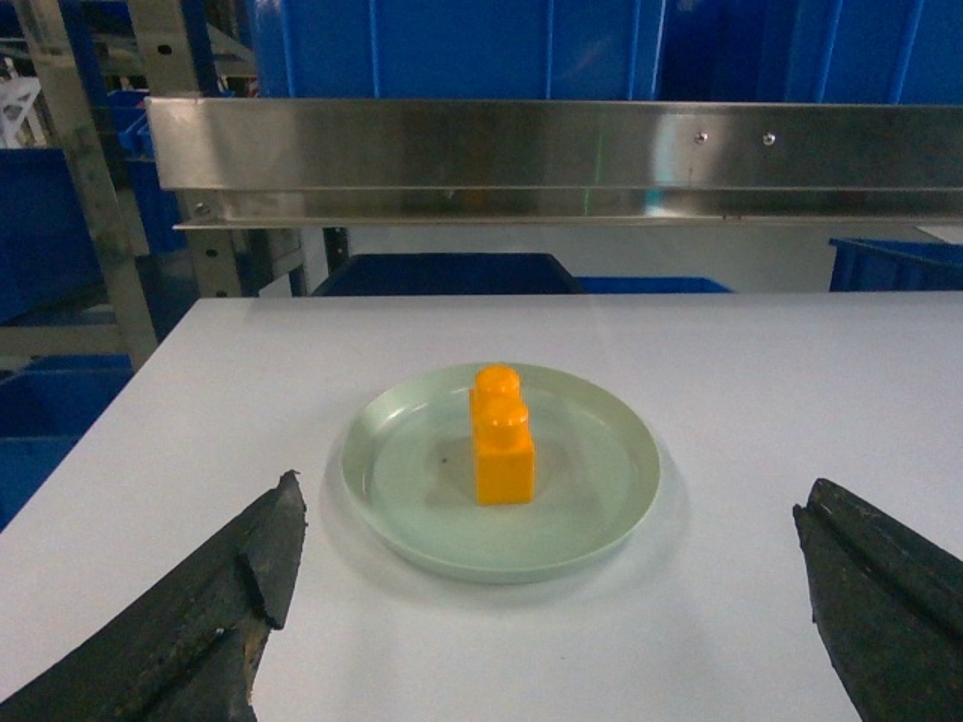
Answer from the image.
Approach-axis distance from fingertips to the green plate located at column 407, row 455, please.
Around 210 mm forward.
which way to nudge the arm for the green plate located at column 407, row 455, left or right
Left, as far as I can tell.
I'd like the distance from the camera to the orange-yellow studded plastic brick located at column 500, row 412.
That's 306 mm.
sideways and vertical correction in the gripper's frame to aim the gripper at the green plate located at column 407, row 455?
The in-plane displacement from the gripper axis to the green plate located at column 407, row 455 amounts to 60 mm to the left and 150 mm down.
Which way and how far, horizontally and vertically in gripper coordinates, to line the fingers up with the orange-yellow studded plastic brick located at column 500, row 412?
Go 6 mm to the left and 100 mm down.
